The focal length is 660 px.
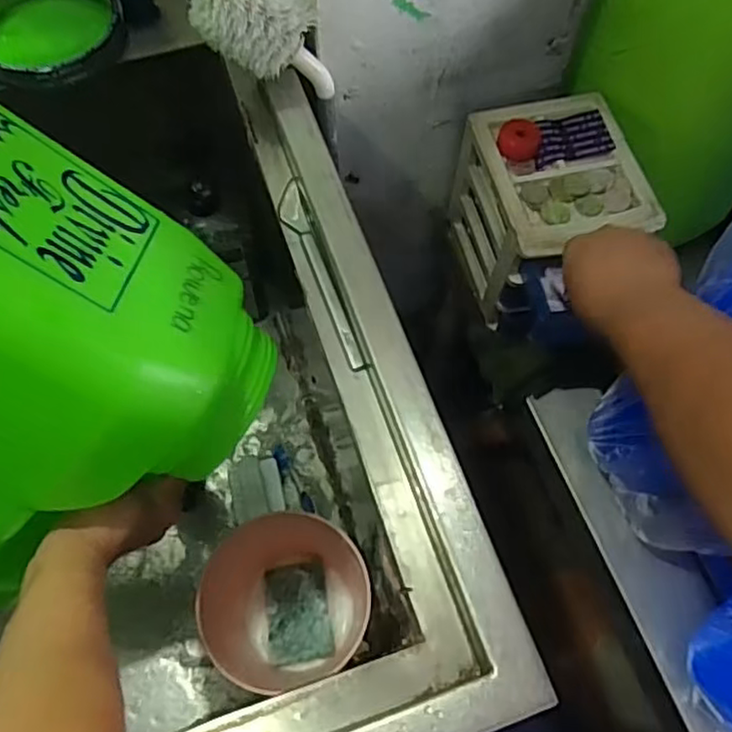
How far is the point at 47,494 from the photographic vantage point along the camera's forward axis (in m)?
0.394

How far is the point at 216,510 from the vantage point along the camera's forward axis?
769 mm

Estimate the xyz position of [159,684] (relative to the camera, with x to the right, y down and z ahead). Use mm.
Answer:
(-216, 333, 688)

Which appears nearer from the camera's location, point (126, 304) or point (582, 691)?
point (126, 304)

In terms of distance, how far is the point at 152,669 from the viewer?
695 mm

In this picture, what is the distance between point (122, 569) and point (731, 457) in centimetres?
64.8

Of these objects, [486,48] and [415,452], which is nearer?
[415,452]

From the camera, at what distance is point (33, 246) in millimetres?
333

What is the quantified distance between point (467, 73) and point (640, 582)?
480 mm

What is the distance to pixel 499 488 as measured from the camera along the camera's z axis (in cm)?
113.5

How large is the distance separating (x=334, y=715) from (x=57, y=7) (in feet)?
1.953

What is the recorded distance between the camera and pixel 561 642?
1099mm

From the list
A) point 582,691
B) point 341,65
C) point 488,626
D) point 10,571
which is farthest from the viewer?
point 582,691

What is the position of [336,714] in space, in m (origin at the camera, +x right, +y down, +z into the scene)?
(-0.016, 0.186, 0.350)

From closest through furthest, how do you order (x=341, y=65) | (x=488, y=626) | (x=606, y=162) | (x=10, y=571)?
(x=488, y=626)
(x=10, y=571)
(x=341, y=65)
(x=606, y=162)

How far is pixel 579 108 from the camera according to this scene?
61.4 centimetres

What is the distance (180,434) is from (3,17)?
419 mm

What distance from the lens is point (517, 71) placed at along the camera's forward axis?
619 mm

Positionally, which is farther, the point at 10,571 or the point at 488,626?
the point at 10,571

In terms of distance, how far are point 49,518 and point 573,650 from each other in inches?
36.99

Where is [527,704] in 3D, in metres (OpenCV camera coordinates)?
(0.082, 0.171, 0.332)

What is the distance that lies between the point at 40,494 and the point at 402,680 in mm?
237

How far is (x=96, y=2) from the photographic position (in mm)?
577
